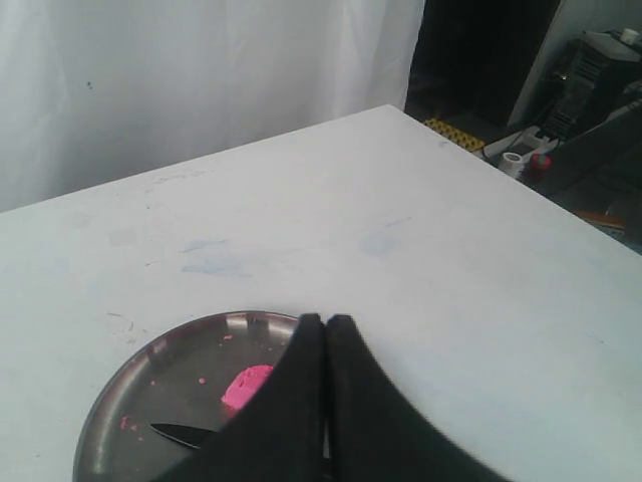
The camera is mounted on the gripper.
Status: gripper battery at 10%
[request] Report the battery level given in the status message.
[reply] 10%
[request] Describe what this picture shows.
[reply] A dark gripper reaches over a round metal dish holding a pink lump and a dark, pointed item on a white table, with a pale curtain and some equipment behind.
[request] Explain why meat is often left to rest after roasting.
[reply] Resting lets the juices settle back through the meat, so less is lost when it is cut.
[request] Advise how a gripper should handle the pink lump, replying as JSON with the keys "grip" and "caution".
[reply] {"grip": "close gently around its sides", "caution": "it may be soft, so avoid squeezing hard"}
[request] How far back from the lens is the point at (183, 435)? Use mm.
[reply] 415 millimetres
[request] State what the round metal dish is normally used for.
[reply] Holding or serving food
